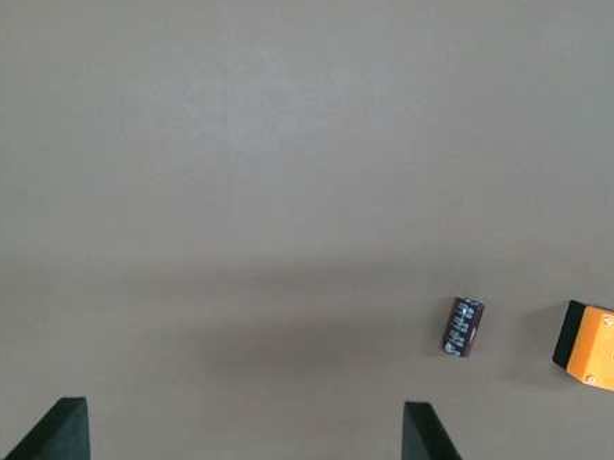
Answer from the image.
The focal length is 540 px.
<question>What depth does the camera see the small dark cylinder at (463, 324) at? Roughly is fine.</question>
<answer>Approx. 0.60 m.</answer>
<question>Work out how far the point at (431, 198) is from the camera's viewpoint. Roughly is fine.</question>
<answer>Approx. 0.61 m.</answer>
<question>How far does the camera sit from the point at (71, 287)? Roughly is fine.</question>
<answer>Approx. 0.60 m.</answer>
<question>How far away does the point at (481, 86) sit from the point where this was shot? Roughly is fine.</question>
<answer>Approx. 0.60 m.</answer>
